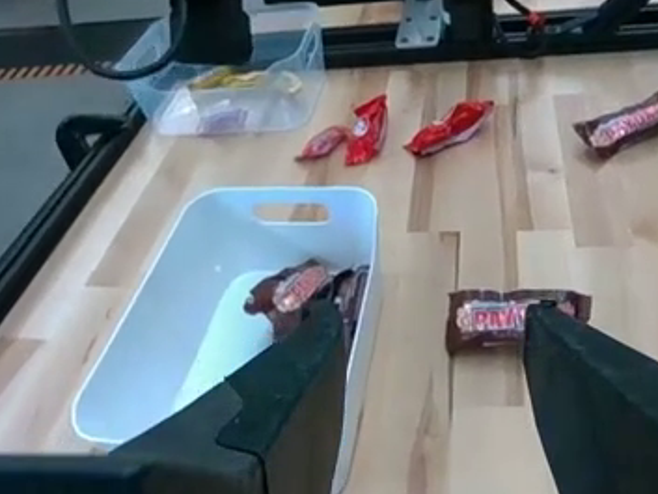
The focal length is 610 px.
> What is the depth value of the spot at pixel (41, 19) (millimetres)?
3442 mm
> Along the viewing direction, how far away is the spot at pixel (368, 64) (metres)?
0.693 m
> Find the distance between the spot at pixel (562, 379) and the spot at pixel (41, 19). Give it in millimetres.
3944 mm
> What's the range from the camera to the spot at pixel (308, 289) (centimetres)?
39.8 cm
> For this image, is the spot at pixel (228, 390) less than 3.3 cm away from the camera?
No
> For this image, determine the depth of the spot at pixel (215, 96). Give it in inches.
24.3 in
